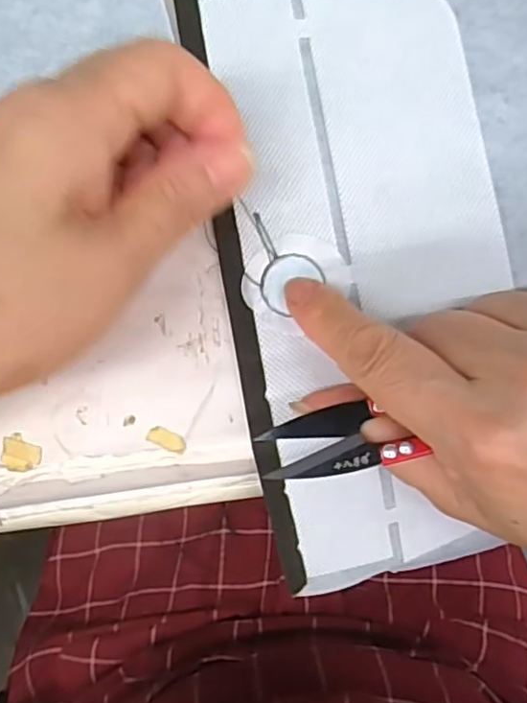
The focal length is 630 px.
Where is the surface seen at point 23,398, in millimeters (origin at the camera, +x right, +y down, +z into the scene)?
(-86, 17, 231)

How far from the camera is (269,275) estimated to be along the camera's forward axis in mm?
227

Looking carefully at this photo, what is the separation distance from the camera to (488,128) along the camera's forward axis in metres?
0.226

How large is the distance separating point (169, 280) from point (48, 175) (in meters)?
0.076

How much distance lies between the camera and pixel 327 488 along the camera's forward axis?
8.94 inches

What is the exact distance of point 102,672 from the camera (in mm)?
403

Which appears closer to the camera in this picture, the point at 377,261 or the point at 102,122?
the point at 102,122

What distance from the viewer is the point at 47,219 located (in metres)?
0.163

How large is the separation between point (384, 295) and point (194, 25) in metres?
0.122

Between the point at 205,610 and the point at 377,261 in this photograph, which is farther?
the point at 205,610

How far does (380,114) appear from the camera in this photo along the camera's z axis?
23.1 cm

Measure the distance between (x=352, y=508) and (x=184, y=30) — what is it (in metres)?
0.187

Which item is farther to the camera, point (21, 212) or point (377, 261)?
point (377, 261)

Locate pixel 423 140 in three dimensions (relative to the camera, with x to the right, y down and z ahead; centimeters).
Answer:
(5.7, -7.5, 22.8)

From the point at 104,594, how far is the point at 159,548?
4.7 centimetres

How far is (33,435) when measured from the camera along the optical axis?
0.755 ft

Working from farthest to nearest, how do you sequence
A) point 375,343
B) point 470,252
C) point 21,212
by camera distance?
point 470,252
point 375,343
point 21,212

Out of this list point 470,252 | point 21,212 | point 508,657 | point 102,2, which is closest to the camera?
point 21,212

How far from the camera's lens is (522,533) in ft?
0.590

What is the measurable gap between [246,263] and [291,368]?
0.135 ft

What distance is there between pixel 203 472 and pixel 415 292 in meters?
0.098

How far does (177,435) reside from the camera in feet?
0.741

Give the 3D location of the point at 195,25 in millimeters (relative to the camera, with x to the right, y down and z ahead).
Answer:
(-25, -119, 242)
